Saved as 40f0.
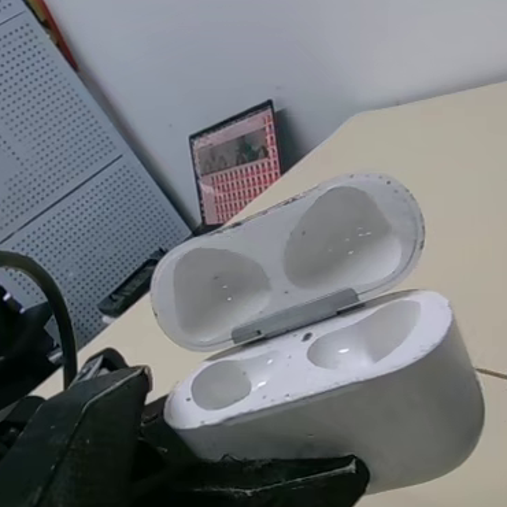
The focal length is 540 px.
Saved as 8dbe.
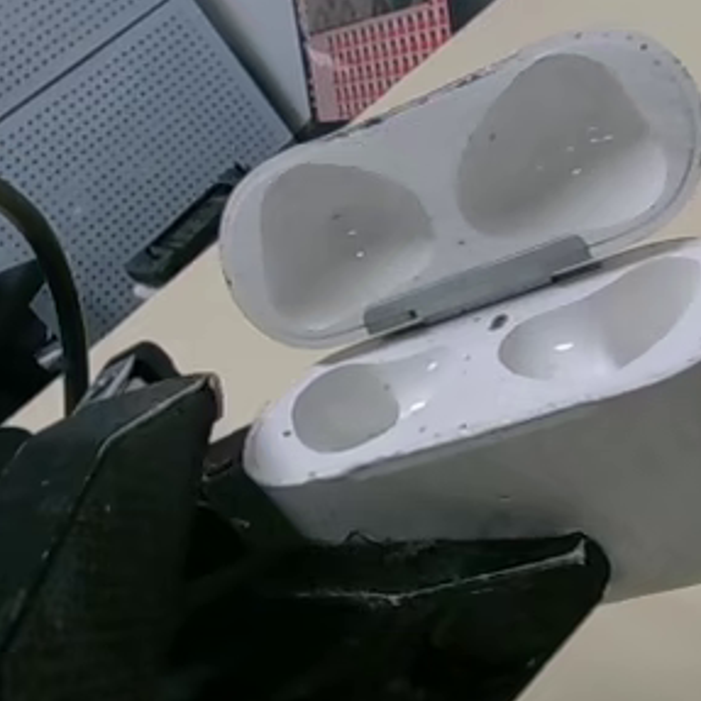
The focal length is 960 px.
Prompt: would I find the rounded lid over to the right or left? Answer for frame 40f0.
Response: right

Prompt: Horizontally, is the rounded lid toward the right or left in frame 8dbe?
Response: right

